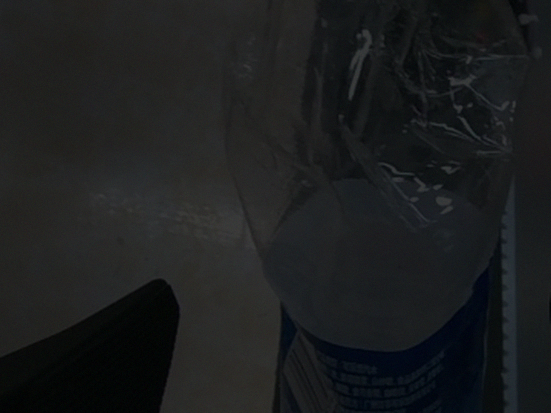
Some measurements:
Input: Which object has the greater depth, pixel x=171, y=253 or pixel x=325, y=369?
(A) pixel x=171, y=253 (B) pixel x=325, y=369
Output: (A)
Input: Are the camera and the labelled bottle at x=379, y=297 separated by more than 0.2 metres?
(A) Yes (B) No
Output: (B)
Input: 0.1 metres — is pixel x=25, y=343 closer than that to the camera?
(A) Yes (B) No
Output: (B)
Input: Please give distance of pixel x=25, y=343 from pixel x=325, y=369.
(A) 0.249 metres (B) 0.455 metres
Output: (A)
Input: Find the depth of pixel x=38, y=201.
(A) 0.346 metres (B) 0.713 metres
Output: (A)
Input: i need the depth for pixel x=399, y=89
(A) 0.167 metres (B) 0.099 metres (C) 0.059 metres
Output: (B)
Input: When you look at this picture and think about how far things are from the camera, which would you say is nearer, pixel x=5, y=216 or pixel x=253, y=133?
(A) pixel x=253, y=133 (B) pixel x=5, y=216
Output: (A)
